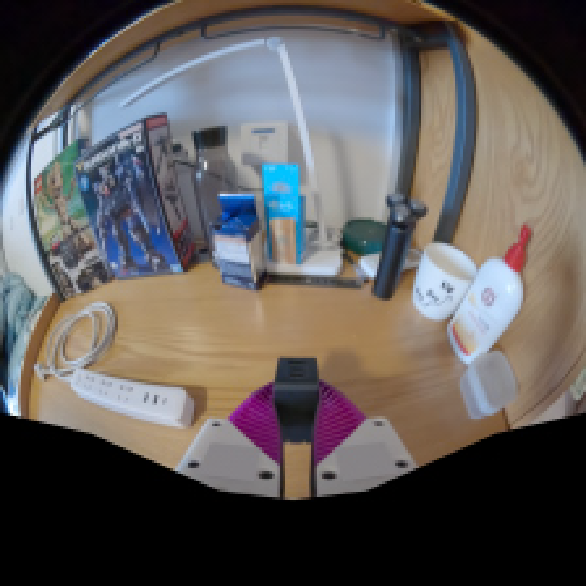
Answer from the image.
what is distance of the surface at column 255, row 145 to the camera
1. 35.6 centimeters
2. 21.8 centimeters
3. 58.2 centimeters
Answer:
1. 35.6 centimeters
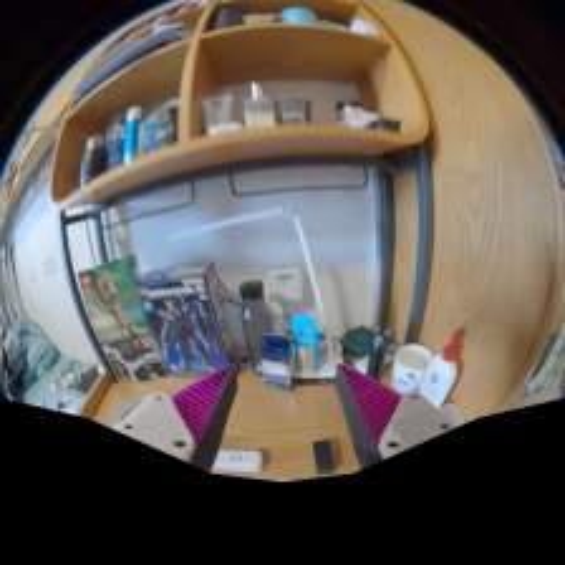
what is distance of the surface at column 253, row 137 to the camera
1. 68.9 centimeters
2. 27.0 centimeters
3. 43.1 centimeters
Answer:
2. 27.0 centimeters
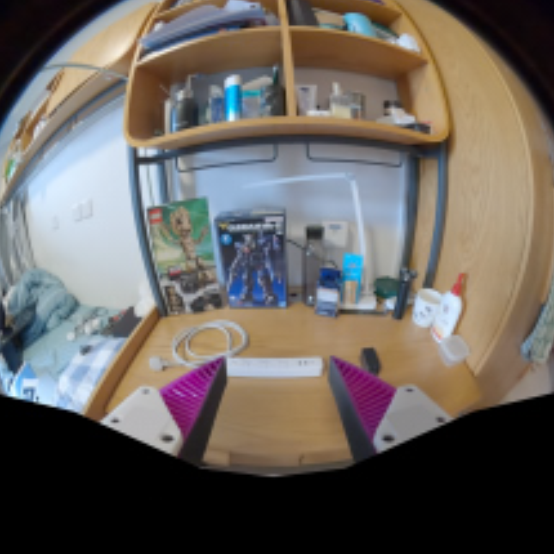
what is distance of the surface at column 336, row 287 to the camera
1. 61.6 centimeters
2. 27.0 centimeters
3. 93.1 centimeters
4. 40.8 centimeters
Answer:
1. 61.6 centimeters
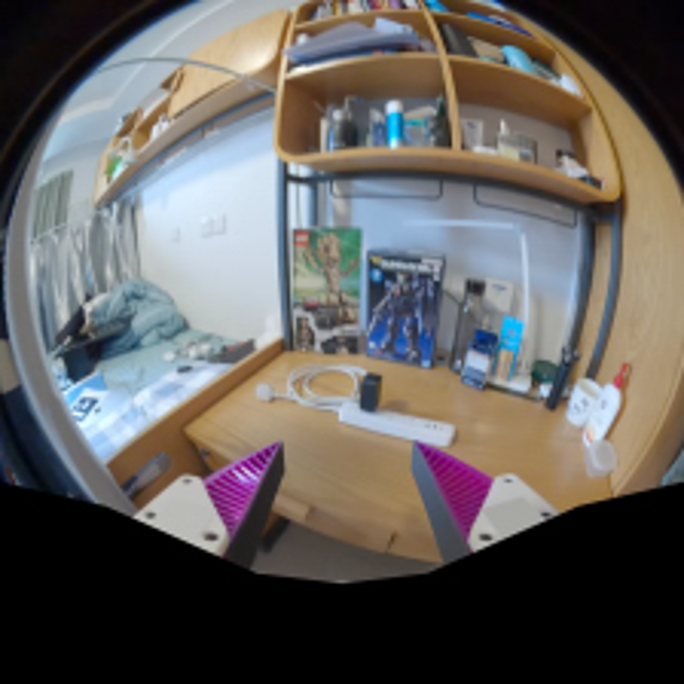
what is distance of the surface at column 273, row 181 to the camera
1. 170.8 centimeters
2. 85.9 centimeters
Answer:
2. 85.9 centimeters
